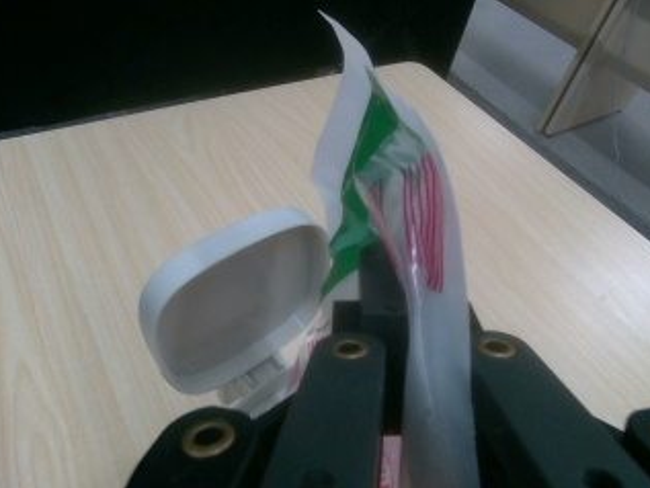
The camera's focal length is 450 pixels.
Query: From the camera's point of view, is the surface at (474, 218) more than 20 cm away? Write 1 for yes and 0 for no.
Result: 1
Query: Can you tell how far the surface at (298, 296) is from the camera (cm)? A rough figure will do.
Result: 20
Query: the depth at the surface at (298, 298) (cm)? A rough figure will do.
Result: 20
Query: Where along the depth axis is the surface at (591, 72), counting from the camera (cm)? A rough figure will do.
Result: 157
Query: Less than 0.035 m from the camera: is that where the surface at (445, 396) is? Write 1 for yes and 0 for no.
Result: 0
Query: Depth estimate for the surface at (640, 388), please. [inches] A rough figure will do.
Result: 13
